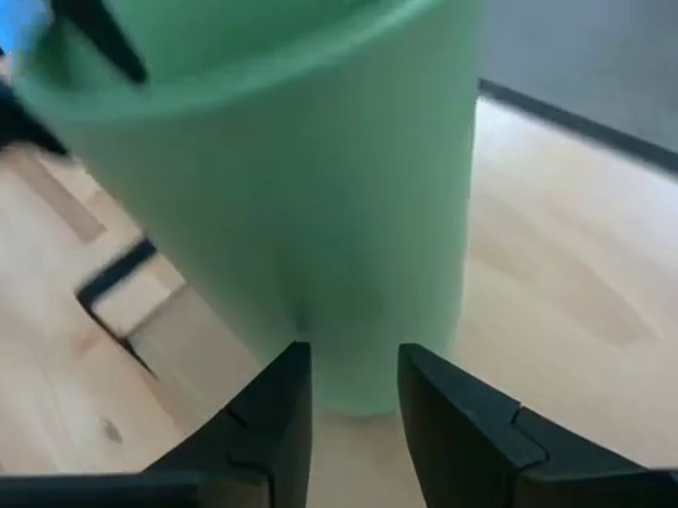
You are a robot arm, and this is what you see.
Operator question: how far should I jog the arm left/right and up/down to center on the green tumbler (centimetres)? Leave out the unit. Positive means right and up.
-1.6, 4.8
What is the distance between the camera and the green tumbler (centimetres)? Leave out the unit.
7.0
